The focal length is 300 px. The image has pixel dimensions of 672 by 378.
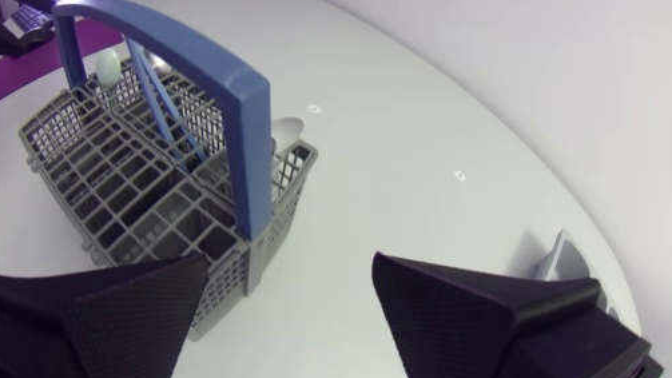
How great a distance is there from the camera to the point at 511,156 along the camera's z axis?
0.505 m

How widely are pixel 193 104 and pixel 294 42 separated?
1.339 feet

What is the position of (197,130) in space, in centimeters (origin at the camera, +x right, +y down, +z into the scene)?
(-10.1, -4.3, 20.3)

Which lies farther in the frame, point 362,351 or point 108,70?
point 362,351

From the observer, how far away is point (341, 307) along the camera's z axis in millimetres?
268

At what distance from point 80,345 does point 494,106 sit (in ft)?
2.346

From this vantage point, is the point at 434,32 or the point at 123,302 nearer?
the point at 123,302

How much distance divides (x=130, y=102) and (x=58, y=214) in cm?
17.1

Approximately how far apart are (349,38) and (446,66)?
0.762ft

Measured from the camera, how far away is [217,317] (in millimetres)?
212

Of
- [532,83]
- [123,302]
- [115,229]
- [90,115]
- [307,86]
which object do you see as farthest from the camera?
[532,83]

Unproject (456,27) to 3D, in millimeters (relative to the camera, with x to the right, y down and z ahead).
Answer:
(274, -346, 560)

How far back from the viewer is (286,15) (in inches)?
24.67

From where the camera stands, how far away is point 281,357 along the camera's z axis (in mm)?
227

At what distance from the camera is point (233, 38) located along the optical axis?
510 millimetres

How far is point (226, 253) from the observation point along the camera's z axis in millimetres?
153

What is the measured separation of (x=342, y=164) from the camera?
0.375 meters

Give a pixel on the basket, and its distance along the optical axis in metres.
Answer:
(132,171), 0.168 metres
